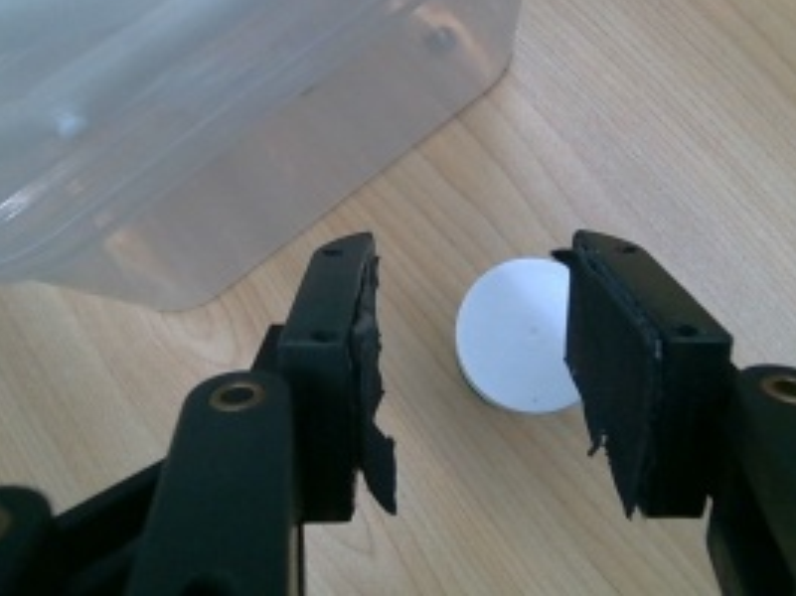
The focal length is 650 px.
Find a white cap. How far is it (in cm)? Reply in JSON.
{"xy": [511, 335], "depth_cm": 16.5}
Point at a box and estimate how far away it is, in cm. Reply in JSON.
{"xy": [132, 73], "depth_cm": 11.7}
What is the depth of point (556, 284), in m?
0.167
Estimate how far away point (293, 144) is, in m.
0.176
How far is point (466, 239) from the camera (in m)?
0.227
